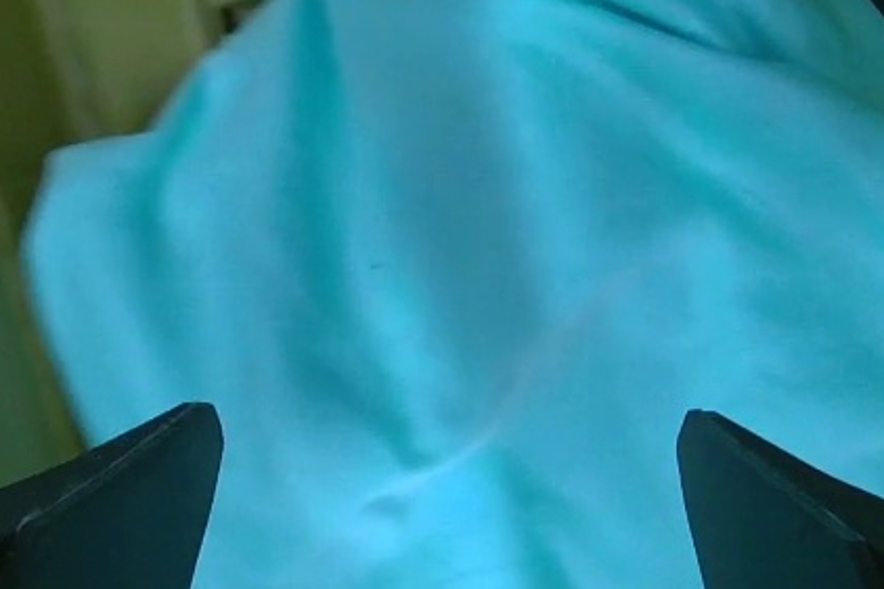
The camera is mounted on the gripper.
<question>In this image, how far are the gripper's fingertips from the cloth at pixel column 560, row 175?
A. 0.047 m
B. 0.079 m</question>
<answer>B</answer>
